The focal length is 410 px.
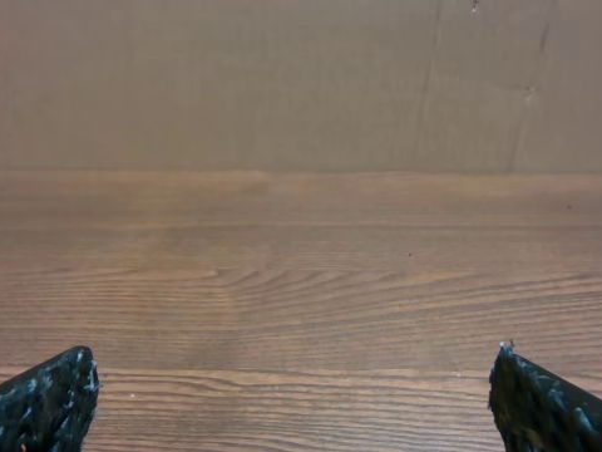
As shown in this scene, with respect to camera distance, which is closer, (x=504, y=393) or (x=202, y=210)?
(x=504, y=393)

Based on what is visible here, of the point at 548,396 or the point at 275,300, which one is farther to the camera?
the point at 275,300

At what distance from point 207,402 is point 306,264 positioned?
17.4cm

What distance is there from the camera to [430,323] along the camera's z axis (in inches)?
13.45

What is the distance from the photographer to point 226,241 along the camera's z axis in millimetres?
449

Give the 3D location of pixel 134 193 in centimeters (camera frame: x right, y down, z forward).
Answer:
(-22.6, -4.3, 55.2)

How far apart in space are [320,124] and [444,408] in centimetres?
42.3

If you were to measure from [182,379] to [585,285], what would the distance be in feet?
1.218

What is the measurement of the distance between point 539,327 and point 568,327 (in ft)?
0.080

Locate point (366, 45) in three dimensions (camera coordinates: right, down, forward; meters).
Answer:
(0.087, -0.238, 0.538)

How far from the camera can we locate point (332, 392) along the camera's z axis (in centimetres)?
28.3

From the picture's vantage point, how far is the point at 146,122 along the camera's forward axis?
0.594 meters

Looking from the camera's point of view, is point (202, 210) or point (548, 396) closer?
point (548, 396)

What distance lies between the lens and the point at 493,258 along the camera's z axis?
1.389ft

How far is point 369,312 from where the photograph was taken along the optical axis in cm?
35.4

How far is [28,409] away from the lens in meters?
0.071

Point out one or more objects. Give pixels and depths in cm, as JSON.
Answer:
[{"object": "brown board wall", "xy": [299, 75], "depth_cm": 55.8}]

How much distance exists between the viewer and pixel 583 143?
1.965 ft
